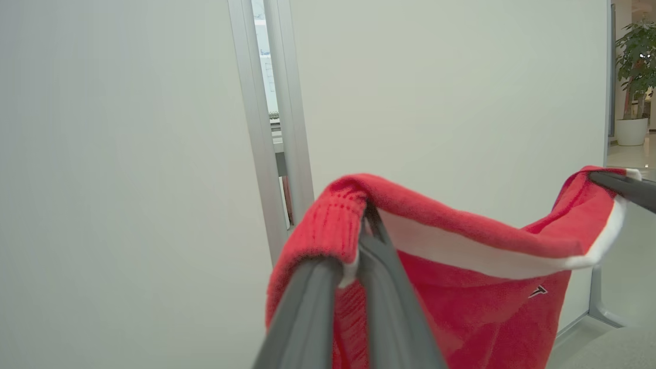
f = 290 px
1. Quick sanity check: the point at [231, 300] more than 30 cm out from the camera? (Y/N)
Y
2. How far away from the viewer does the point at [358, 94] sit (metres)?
0.466 m
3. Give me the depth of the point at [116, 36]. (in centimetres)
34.2 cm
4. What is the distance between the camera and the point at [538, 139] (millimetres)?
639 mm
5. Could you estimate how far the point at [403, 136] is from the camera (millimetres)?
506 mm
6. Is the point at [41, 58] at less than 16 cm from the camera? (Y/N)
N
